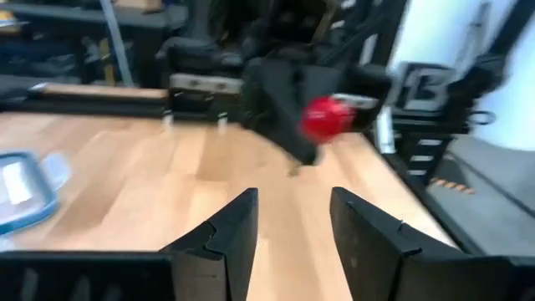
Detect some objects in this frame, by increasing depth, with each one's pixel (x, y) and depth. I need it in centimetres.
- white object: [215, 84], 19.9 cm
- blue plastic tray: [38, 186], 33.0 cm

